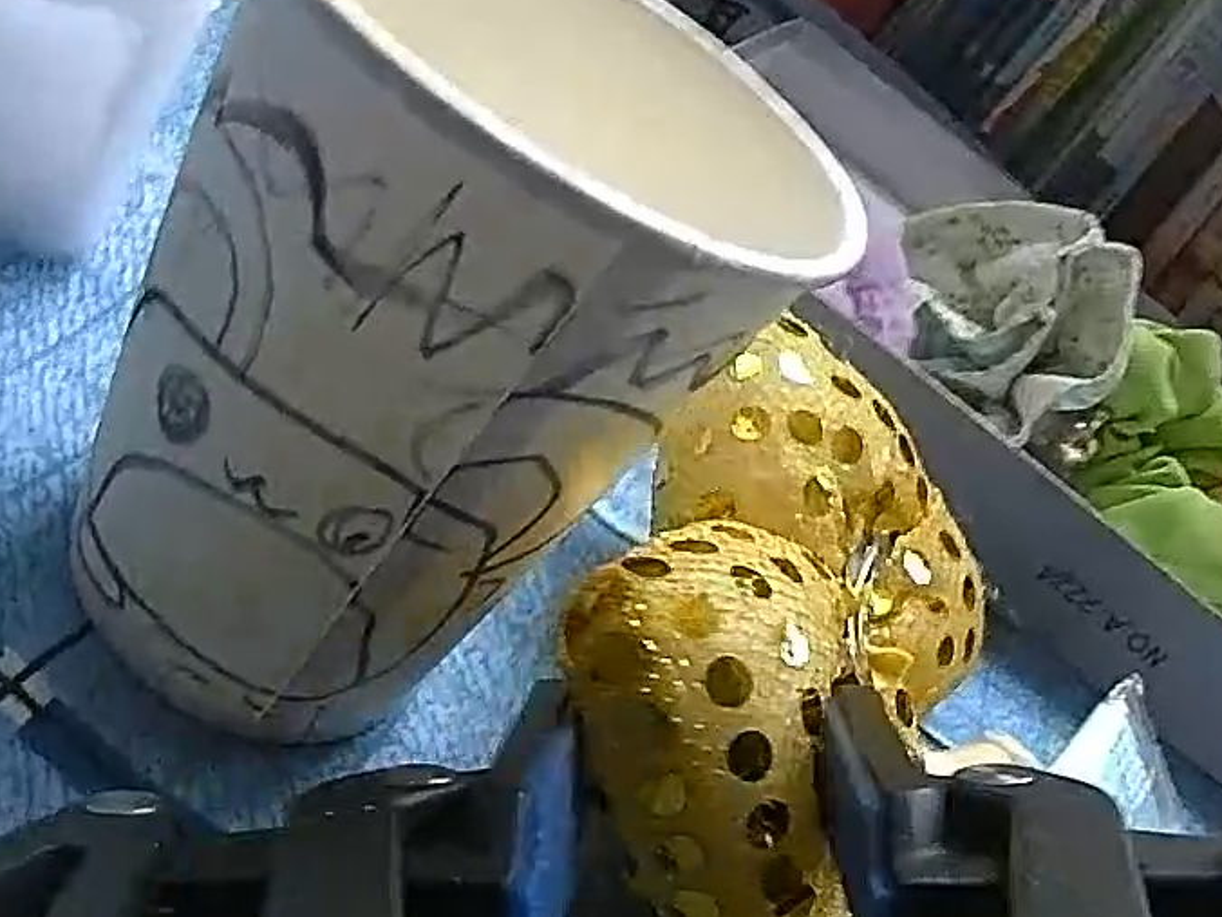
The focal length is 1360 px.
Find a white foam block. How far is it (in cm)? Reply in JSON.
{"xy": [38, 46], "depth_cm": 17.1}
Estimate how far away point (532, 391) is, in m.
0.130
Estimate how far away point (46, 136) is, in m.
0.181
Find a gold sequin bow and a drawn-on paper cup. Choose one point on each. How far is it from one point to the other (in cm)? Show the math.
Gold sequin bow: at (761, 699), depth ~ 14.1 cm
Drawn-on paper cup: at (436, 335), depth ~ 12.6 cm
Gap across the image ~ 4.9 cm
Depth gap = 14.1 - 12.6 = 1.5 cm
Distance = sqrt(gap across the image**2 + depth gap**2) = sqrt(4.9**2 + 1.5**2) = 5.1 cm
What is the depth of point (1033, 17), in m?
0.566
